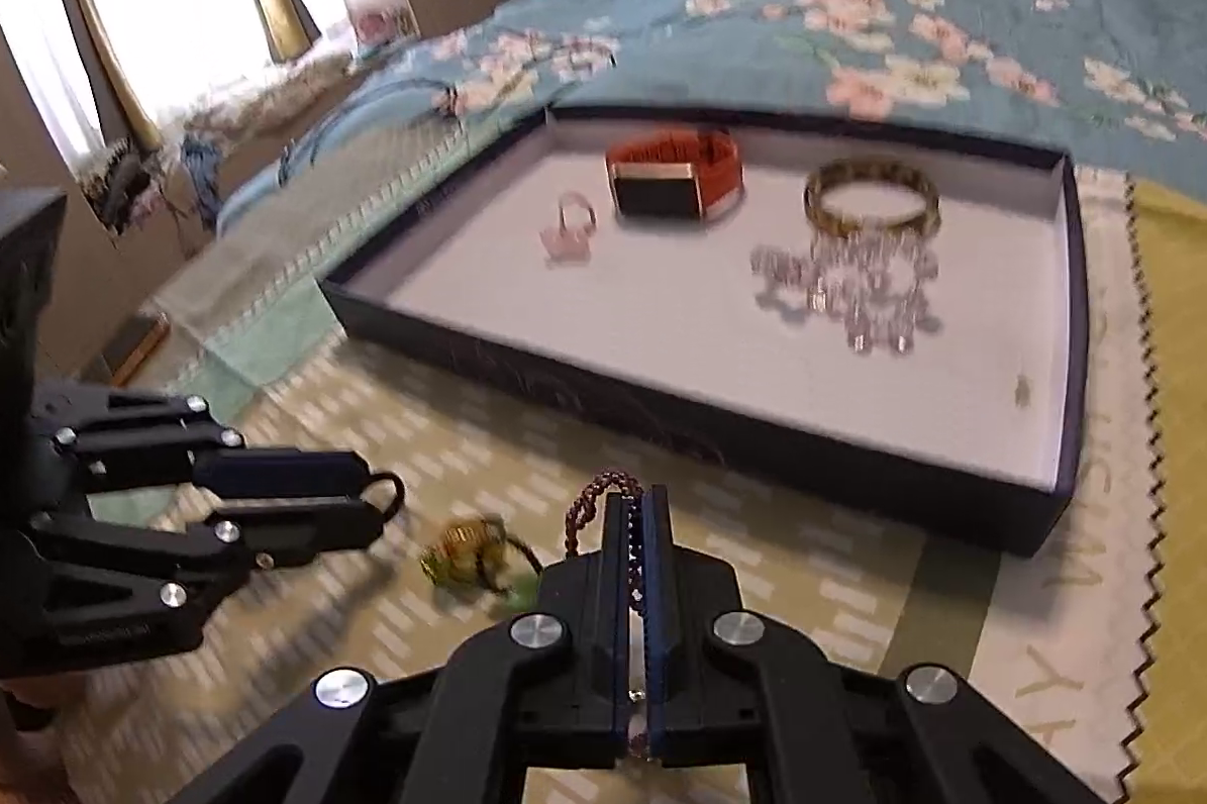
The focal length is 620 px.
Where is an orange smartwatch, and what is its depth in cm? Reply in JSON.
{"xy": [678, 171], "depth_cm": 26.8}
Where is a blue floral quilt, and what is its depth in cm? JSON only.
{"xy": [1004, 11], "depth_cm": 69.1}
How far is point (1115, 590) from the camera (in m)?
0.12
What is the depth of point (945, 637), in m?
0.13
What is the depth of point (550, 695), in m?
0.07
